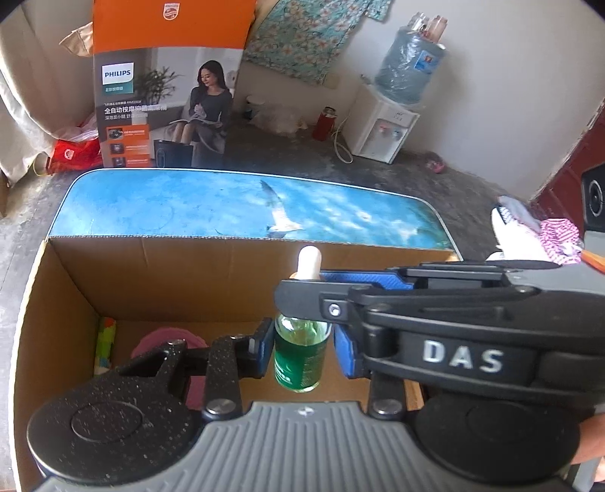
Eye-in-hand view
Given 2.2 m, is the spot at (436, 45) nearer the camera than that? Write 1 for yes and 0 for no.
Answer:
1
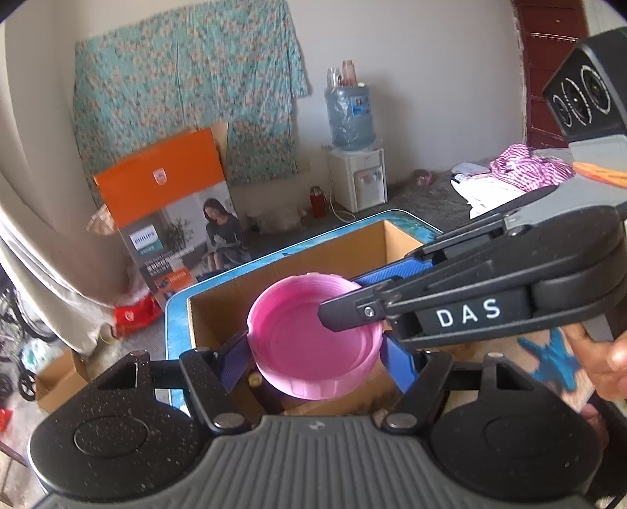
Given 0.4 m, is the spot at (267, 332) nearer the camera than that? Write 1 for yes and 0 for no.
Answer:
1
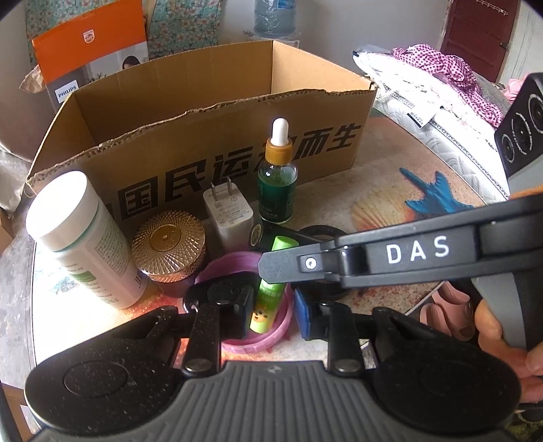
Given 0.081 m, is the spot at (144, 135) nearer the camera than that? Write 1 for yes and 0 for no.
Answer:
0
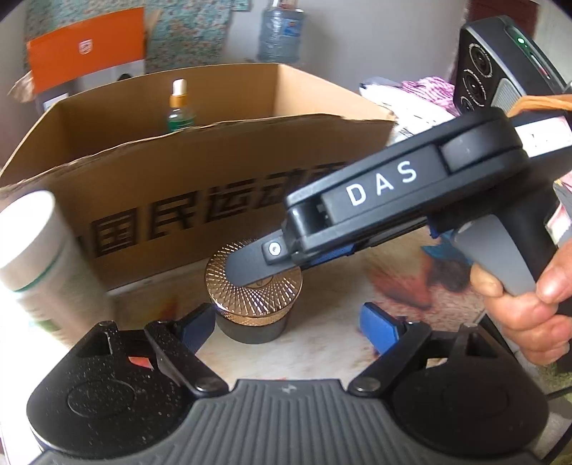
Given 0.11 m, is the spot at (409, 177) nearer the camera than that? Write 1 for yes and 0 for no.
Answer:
1
